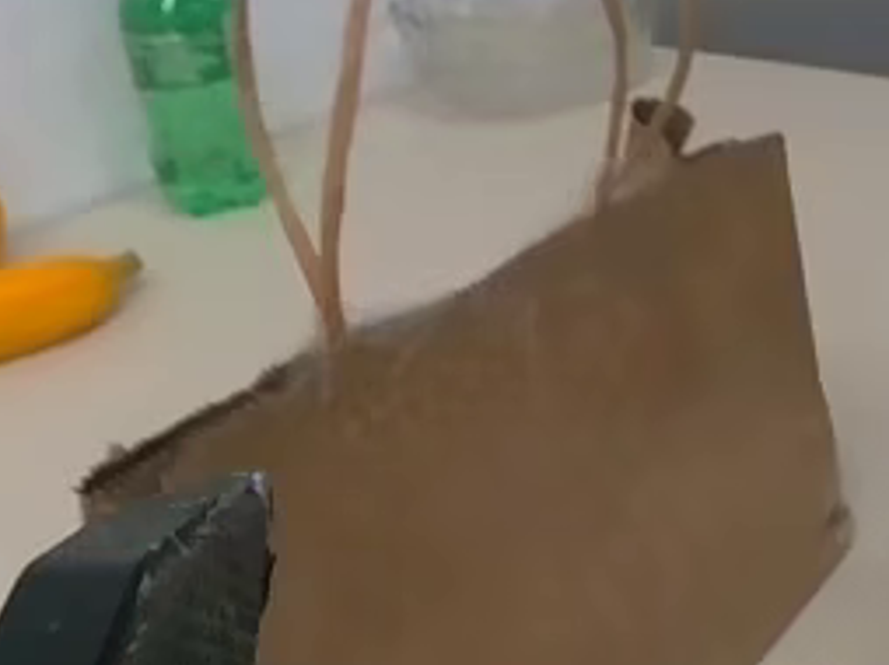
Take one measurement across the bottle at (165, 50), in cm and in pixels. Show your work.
Actual span ≈ 5.0 cm
Endpoints: (128, 57), (228, 41)
Span in pixels = sqrt((228 - 128)^2 + (57 - 41)^2) = 101 px
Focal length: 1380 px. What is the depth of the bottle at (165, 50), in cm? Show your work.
Depth = focal length * actual span / span in pixels = 1380 * 5.0 / 101 = 68.3 cm
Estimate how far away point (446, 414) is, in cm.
26.5
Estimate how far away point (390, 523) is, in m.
0.256
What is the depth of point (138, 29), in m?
0.675
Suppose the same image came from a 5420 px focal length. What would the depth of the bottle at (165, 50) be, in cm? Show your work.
Depth = focal length * actual span / span in pixels = 5420 * 5.0 / 101 = 268.3 cm
